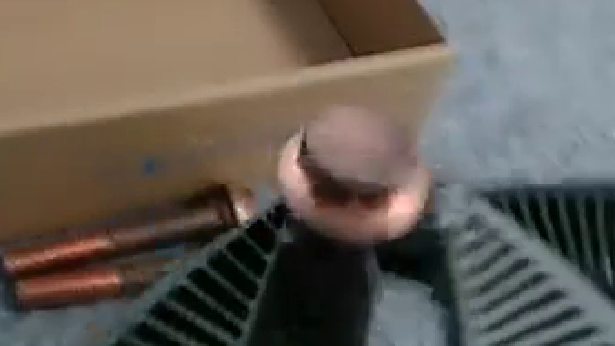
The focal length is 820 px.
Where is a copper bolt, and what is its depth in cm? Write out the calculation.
Location: (222, 210)
Endpoints: (5, 274), (251, 199)
Size in the image = sqrt((251 - 5)^2 + (274 - 199)^2) = 257 px
True size ≈ 7.4 cm
Depth = focal length * true size / size in the image = 820 * 7.4 / 257 = 23.6 cm
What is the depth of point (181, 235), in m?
0.257
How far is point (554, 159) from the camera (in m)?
0.333
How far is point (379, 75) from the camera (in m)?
0.271
